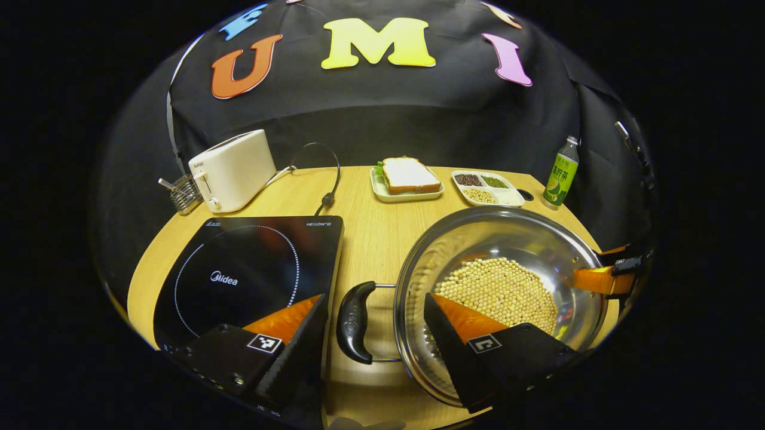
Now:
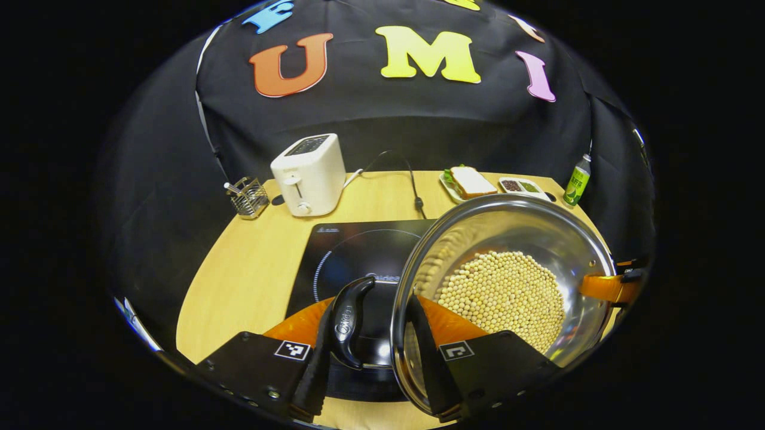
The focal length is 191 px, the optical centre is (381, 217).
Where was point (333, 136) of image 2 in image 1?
[258, 131]
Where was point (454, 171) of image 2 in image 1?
[387, 162]
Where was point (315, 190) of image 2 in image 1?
[221, 185]
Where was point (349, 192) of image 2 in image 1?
[270, 189]
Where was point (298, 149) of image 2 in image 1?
[222, 145]
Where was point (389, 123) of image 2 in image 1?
[326, 115]
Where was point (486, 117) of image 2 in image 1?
[443, 103]
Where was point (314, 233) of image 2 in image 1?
[205, 227]
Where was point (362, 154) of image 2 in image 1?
[300, 151]
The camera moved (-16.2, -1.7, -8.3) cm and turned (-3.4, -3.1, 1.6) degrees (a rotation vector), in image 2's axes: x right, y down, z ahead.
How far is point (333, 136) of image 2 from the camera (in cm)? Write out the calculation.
In image 1: (258, 131)
Lens distortion: too large to triangulate
Depth by eye ≈ 42.6 cm
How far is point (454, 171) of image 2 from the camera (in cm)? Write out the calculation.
In image 1: (387, 162)
Lens distortion: too large to triangulate
Depth by eye ≈ 46.4 cm
